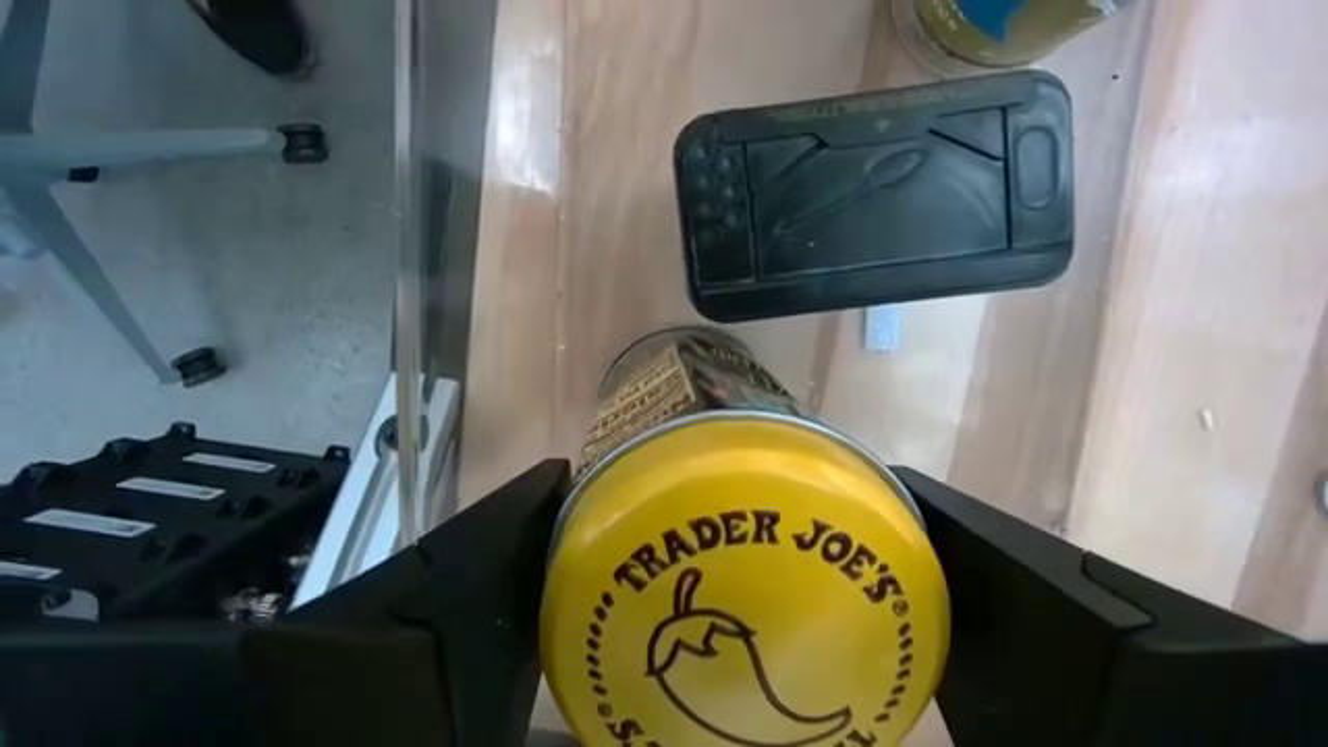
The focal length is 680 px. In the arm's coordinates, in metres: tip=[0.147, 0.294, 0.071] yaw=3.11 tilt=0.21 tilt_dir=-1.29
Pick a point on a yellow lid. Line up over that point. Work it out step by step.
Yellow lid: at (745, 604)
Where the gripper would land: (730, 491)
Error right in the image ≈ 0.001 m
Error up in the image ≈ 0.000 m
Image right, in the arm's axes = (cos(yaw), sin(yaw)) = (cos(3.11), sin(3.11)) = (-1.000, 0.032)
Image up, in the arm's axes = (-sin(yaw), cos(yaw)) = (-0.032, -1.000)
Move = error right × image right + error up × image up = 0.001 × (-1.000, 0.032) + 0.000 × (-0.032, -1.000) = (-0.001, 0.000) m
Target = tip + move = (0.147, 0.294) + (-0.001, 0.000) = (0.146, 0.294) m
Distance to move = √((-0.001)² + 0.000²) = 0.001 m
Lined up before moving (within 0.02 m)? 0.001 < 0.02, so yes
